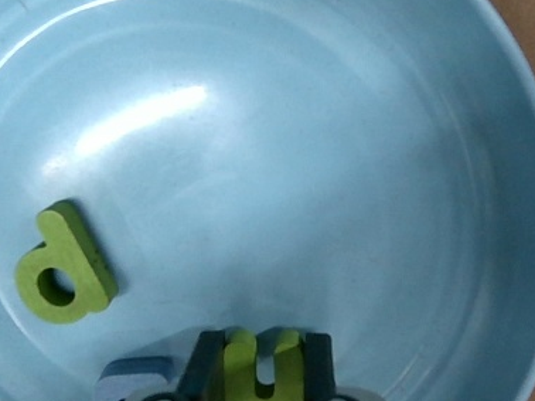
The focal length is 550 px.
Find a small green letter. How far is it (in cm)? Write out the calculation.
Pixel: (68, 250)
Edge pixels: (18, 289), (97, 247)
Size in pixels = sqrt((97 - 18)**2 + (289 - 247)**2) = 89 px
Real size ~ 2.5 cm
Depth = focal length * real size / size in pixels = 550 * 2.5 / 89 = 15.4 cm
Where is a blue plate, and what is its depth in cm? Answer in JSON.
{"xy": [177, 33], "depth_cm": 14.2}
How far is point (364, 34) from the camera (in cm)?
13.8
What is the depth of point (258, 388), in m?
0.16
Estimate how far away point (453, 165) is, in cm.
14.4
